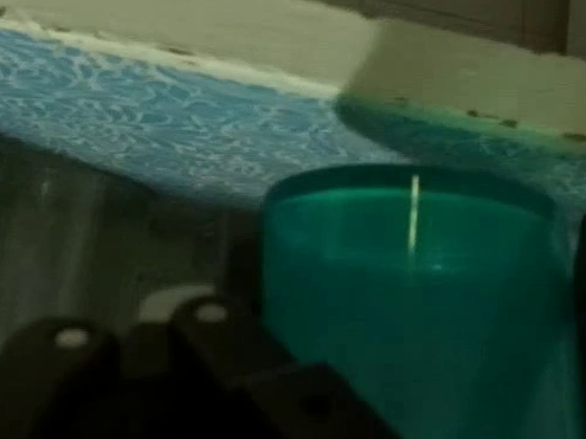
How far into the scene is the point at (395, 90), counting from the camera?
~20.7 cm
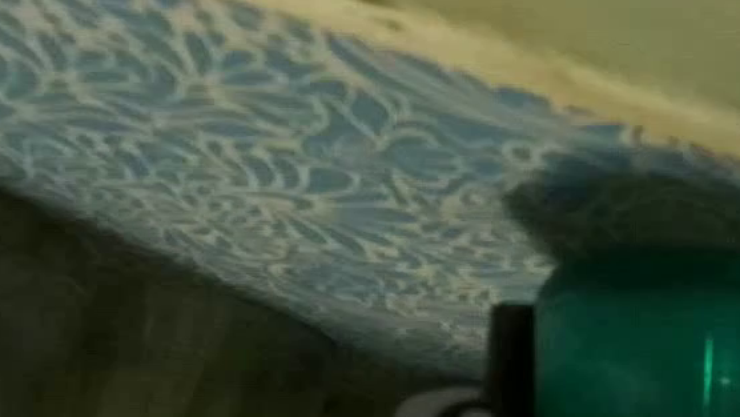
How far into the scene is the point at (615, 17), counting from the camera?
~12.3 cm
